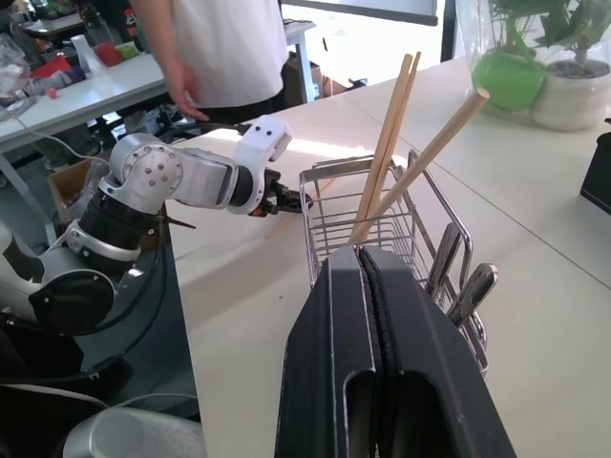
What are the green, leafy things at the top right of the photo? They are potted plants.
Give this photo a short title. Robot arm at a wire basket
What's the z-distance of point (x=587, y=52) from the camera? Roughly 52.7 cm.
Would you say the person at (x=225, y=48) sits under 70 cm away from the camera? (yes/no) No.
Order point (x=542, y=202) and point (x=161, y=16) by distance to the camera: which is closest? Point (x=542, y=202).
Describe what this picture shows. A robot arm reaches toward a wire basket holding wooden sticks and metal-handled utensils on a pale table, with a dark gripper in the foreground and a person standing behind.
